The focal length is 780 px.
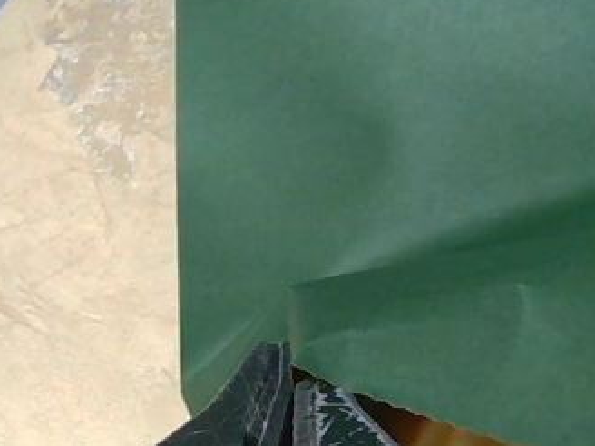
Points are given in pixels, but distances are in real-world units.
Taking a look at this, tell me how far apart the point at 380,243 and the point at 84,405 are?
0.14 m

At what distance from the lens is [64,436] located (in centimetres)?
28.6

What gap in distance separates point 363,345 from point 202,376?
7.6cm

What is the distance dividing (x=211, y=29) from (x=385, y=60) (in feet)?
0.17

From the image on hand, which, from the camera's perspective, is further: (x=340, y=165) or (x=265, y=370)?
(x=340, y=165)

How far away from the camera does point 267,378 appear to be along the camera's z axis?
4.73 inches

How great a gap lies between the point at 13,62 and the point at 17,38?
1.2 cm

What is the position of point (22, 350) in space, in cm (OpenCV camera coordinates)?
(-10.5, 4.9, 30.5)

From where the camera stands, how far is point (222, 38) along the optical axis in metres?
0.23

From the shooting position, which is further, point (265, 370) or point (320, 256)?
point (320, 256)

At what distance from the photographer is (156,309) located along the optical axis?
0.29 meters

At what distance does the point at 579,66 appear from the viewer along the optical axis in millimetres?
198

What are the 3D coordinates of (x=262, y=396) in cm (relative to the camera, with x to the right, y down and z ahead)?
(-0.5, 2.5, 11.2)

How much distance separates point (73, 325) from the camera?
300 mm

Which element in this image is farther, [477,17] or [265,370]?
[477,17]

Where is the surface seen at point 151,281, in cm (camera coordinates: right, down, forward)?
(-5.4, 2.2, 29.4)

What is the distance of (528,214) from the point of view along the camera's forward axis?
0.19 meters

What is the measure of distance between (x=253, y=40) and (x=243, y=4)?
0.01 meters

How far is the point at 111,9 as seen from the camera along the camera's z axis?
34.5 cm

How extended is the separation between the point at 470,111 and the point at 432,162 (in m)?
0.02

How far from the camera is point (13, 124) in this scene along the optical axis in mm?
344
